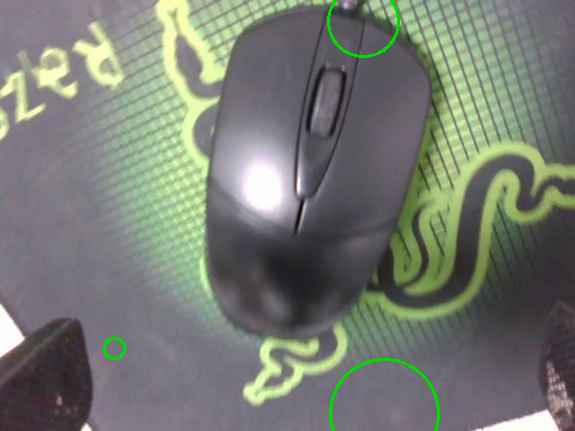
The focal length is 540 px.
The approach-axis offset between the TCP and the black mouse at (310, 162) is 4 cm.
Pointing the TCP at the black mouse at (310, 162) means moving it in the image up.
